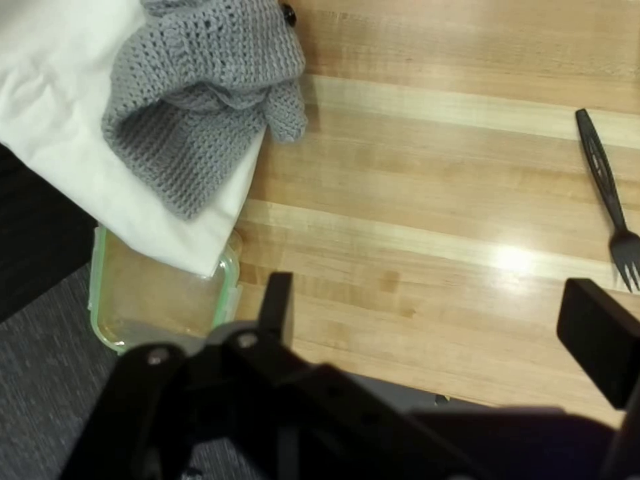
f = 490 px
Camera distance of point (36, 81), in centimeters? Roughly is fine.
36 centimeters

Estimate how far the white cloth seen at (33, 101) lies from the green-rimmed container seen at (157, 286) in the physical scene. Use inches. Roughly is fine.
9 inches

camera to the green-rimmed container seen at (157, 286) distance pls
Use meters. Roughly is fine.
0.53 meters

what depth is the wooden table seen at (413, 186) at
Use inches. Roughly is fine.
18 inches

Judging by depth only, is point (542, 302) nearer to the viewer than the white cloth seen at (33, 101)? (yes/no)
no

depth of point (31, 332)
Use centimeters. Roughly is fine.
247 centimeters

